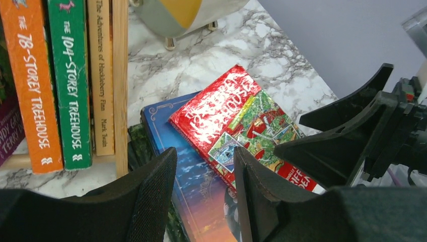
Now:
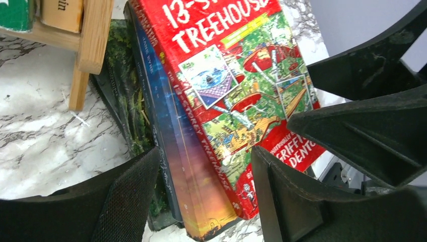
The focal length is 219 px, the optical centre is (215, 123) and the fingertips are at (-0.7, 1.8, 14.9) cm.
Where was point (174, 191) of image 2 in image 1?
[192, 237]
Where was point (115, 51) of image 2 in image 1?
[139, 145]
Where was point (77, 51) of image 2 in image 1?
[114, 162]
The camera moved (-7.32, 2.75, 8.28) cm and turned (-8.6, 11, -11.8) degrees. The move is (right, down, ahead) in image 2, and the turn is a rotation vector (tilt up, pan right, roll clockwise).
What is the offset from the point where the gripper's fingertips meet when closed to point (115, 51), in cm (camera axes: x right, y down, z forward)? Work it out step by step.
Match in image 1: (139, 145)
Lens distortion: small
With the camera's turn undone = (139, 145) rotated by (8.6, -11, 11.8) degrees = (88, 91)
Disparity in y = 91 − 51 = 40 px
Pixels from centre = 91 − 123 = -32 px
Depth = (focal length × move down − pixels from centre × move ahead) ÷ disparity = (219 × 2.75 − (-32) × 8.28) ÷ 40 = (602.25 − (-264.96)) ÷ 40 = 867.21 ÷ 40 = 21.7 cm
Right of the camera ≈ -10.0 cm
Down from the camera ≈ -7.3 cm
Offset = (right, down, depth) − fingertips = (-10.0, -7.3, 21.7) − (-0.7, 1.8, 14.9) = (-9.3, -9.1, 6.8) cm
Would closing now pinch that exact spot? no
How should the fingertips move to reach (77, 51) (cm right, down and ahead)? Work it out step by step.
Match in image 1: (114, 162)
Lens distortion: small
With the camera's turn undone = (114, 162) rotated by (8.6, -11, 11.8) degrees = (55, 103)
Disparity in y = 103 − 51 = 52 px
Pixels from centre = 103 − 123 = -20 px
Depth = (focal length × move down − pixels from centre × move ahead) ÷ disparity = (219 × 2.75 − (-20) × 8.28) ÷ 52 = (602.25 − (-165.6)) ÷ 52 = 767.85 ÷ 52 = 14.8 cm
Right of the camera ≈ -9.5 cm
Down from the camera ≈ -5.0 cm
Offset = (right, down, depth) − fingertips = (-9.5, -5.0, 14.8) − (-0.7, 1.8, 14.9) = (-8.8, -6.8, -0.1) cm
Would closing now pinch that exact spot? no
